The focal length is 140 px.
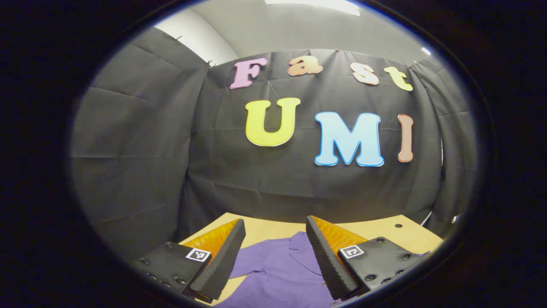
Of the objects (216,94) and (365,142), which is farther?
(216,94)

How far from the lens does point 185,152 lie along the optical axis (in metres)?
0.638

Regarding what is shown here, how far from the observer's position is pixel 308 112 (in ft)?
1.603

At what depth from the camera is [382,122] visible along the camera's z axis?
41.5 cm

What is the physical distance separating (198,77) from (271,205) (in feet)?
2.933

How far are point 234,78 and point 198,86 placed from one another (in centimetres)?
25.3

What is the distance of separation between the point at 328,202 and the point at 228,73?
0.871 meters

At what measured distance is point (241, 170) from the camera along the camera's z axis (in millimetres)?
551

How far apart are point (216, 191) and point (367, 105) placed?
797 mm

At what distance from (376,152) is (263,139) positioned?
1.490 ft

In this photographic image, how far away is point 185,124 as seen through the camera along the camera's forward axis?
61.5 centimetres

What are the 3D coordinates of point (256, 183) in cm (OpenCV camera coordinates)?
(-6.9, 12.0, 53.3)

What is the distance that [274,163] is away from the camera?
1.700 ft

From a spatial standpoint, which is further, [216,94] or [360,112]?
[216,94]

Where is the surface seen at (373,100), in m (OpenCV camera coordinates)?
(0.432, -0.277, 0.425)

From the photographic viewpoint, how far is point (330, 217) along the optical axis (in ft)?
1.470

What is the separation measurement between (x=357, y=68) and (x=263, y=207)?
86.1 cm

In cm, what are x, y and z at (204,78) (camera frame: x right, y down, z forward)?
(-44.0, -56.3, 64.5)

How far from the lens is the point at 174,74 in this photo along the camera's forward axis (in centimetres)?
43.7

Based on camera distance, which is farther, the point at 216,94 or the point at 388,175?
the point at 216,94

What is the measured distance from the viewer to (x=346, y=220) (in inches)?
17.16
